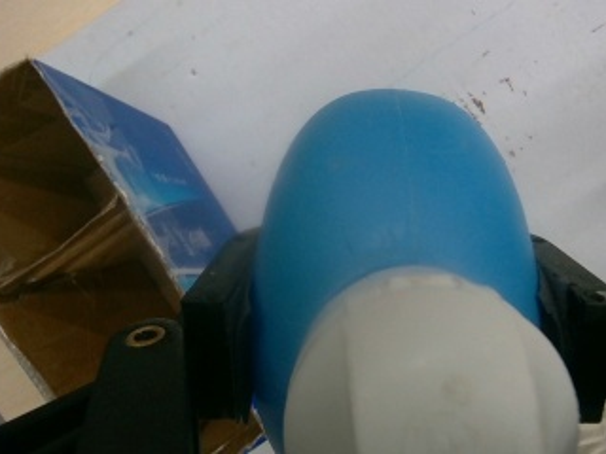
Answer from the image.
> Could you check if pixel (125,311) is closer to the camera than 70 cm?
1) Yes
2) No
1) Yes
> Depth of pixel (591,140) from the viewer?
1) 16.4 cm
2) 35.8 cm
2) 35.8 cm
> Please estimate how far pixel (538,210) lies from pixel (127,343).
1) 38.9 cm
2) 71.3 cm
1) 38.9 cm
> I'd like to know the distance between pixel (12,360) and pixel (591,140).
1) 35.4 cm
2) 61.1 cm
2) 61.1 cm
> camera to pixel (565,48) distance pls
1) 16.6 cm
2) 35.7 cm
2) 35.7 cm
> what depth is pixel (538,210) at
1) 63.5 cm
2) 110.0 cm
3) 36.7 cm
3) 36.7 cm
